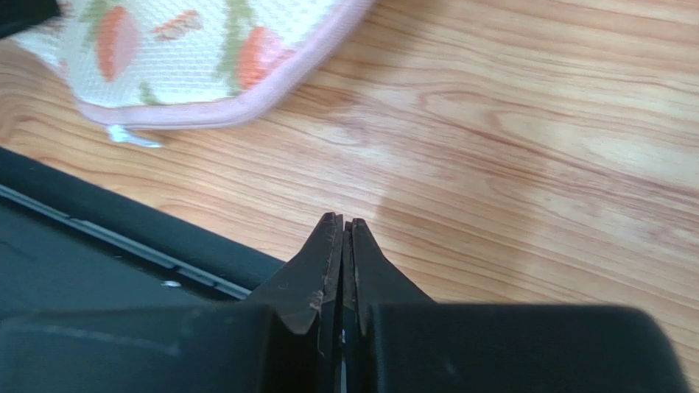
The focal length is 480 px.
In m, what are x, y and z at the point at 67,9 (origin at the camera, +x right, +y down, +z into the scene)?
(-0.111, -0.074, 0.182)

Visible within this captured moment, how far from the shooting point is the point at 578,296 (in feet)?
0.507

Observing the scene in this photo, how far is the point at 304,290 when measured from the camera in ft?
0.295

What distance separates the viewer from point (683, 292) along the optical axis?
0.474 ft

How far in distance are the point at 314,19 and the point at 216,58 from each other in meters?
0.039

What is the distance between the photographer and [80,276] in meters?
0.223

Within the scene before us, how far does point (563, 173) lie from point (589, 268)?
3.2cm

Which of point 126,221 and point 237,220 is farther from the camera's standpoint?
point 126,221

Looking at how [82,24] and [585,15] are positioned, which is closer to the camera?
[585,15]

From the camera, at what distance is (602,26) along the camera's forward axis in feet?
0.469

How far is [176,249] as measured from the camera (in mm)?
208

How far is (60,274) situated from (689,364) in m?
0.256

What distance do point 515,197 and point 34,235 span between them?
8.78 inches

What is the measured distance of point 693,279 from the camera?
0.470ft

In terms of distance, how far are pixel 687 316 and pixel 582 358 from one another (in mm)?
144

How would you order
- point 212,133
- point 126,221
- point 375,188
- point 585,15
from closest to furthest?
point 585,15 < point 375,188 < point 212,133 < point 126,221

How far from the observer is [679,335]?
0.146 m

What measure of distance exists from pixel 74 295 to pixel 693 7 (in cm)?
26.8

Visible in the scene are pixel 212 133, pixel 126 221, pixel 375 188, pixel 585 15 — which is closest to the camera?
pixel 585 15

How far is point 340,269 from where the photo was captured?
102 millimetres

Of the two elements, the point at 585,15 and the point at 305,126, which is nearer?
the point at 585,15

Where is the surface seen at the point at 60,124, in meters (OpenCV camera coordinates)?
(-0.136, -0.034, 0.219)

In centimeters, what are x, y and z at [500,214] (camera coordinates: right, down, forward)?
(5.1, 0.6, 15.9)
